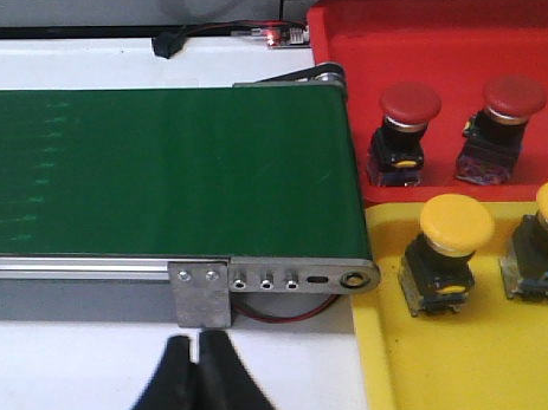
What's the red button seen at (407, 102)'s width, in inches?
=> It's about 1.4 inches across.
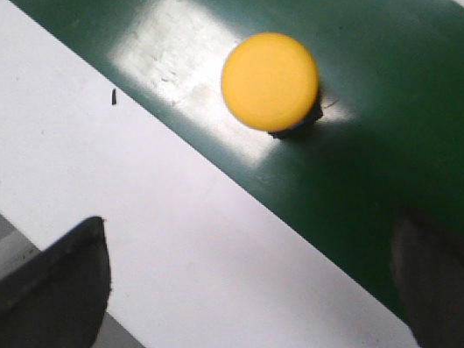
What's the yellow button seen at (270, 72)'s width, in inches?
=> It's about 1.4 inches across.
